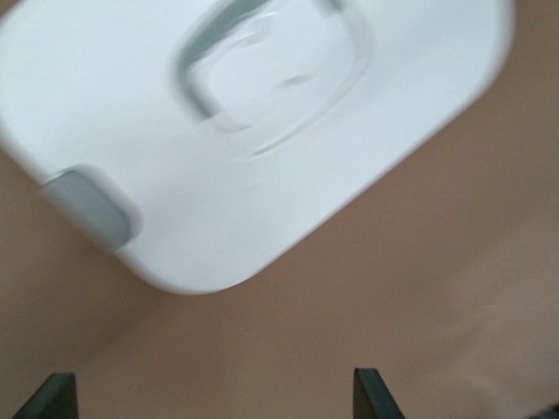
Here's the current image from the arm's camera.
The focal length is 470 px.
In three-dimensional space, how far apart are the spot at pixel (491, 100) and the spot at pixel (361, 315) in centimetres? The distance is about 29.0 cm.
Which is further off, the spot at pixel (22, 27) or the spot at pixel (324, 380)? The spot at pixel (324, 380) is farther.
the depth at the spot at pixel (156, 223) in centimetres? That's 32.4 cm.
